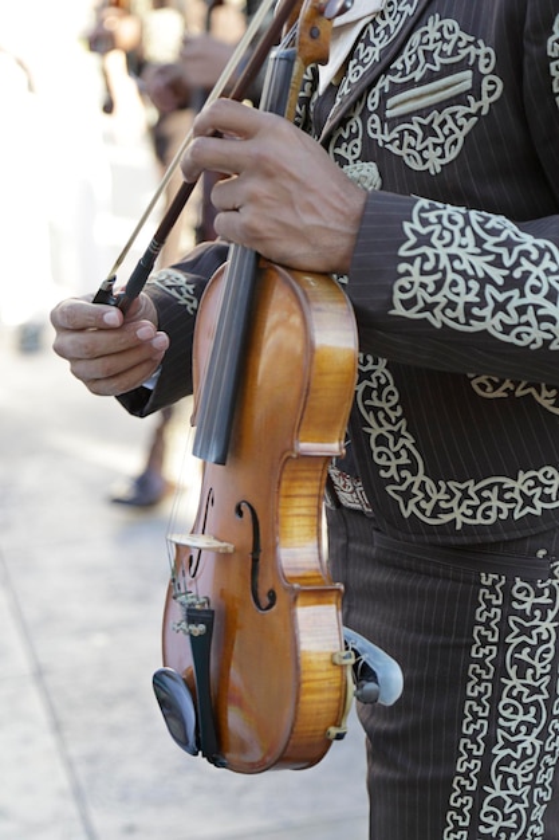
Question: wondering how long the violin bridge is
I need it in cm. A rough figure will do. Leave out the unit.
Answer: 4

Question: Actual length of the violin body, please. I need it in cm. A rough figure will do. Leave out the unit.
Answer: 31

